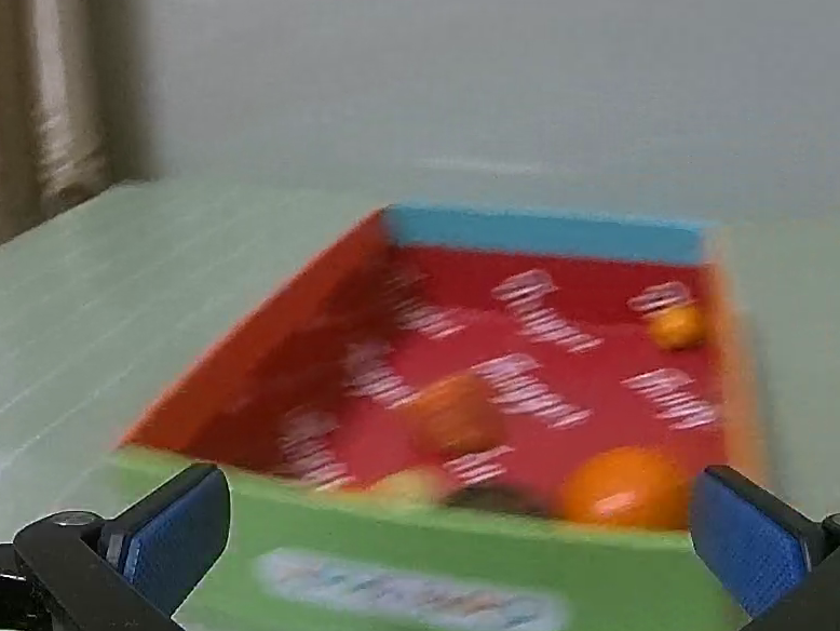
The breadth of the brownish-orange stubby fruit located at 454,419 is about 0.032m.
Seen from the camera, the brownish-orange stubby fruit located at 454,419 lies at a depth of 0.293m.
